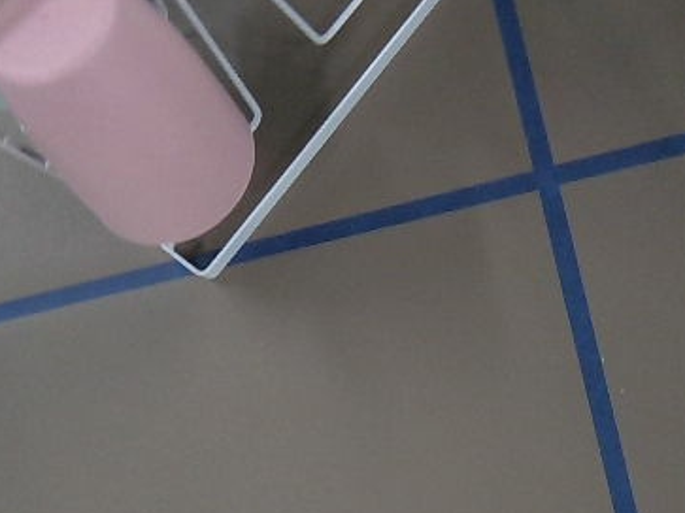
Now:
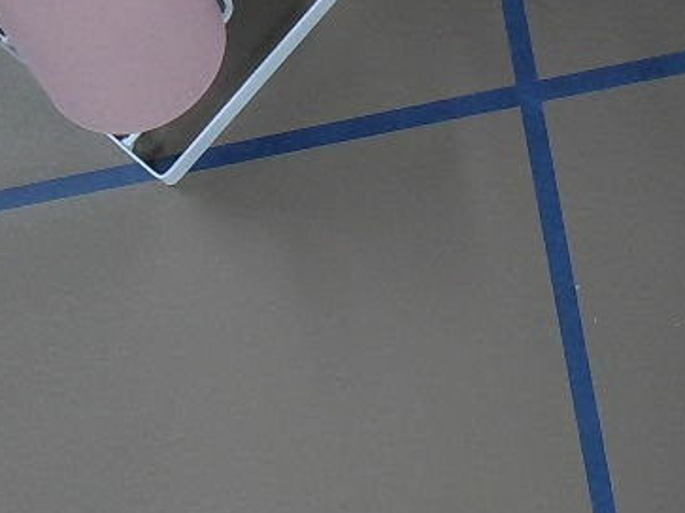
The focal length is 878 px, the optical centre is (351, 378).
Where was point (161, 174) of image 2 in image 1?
[201, 270]
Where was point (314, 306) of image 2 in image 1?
[349, 388]
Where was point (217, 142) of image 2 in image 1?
[252, 237]
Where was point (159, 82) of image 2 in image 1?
[195, 199]
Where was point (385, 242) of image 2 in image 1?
[415, 325]
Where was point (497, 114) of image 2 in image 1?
[516, 199]
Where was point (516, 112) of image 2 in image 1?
[534, 196]
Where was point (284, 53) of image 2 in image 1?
[311, 151]
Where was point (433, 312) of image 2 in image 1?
[463, 390]
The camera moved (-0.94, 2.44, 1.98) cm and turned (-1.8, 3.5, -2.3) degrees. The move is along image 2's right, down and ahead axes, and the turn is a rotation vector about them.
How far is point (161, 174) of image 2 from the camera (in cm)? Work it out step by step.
Match in image 1: (201, 270)
Lens distortion: small
Without the rotation = (201, 270) rotated by (1.8, -3.5, 2.3) degrees = (149, 233)
Shift in y = 233 - 174 = 59 px
Pixels from centre = 233 - 378 = -145 px
Depth = (focal length · move down - pixels from centre · move ahead) / shift = (878 · 2.44 - (-145) · 1.98) / 59 = (2142.32 - (-287.1)) / 59 = 2429.42 / 59 = 41.2 cm
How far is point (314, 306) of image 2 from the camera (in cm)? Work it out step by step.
Match in image 1: (349, 388)
Lens distortion: small
Without the rotation = (349, 388) rotated by (1.8, -3.5, 2.3) degrees = (295, 359)
Shift in y = 359 - 306 = 53 px
Pixels from centre = 359 - 378 = -19 px
Depth = (focal length · move down - pixels from centre · move ahead) / shift = (878 · 2.44 - (-19) · 1.98) / 53 = (2142.32 - (-37.62)) / 53 = 2179.94 / 53 = 41.1 cm
